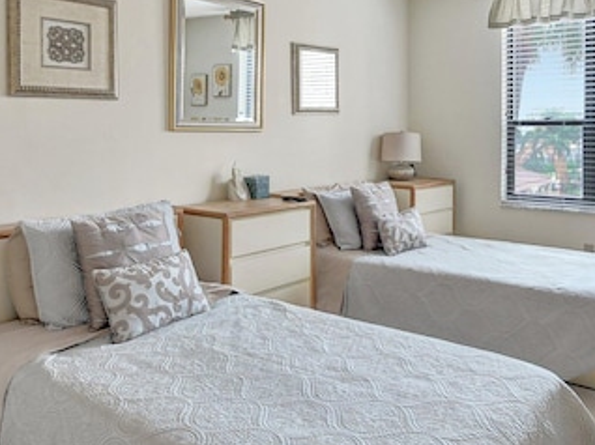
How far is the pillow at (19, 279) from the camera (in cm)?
252.3
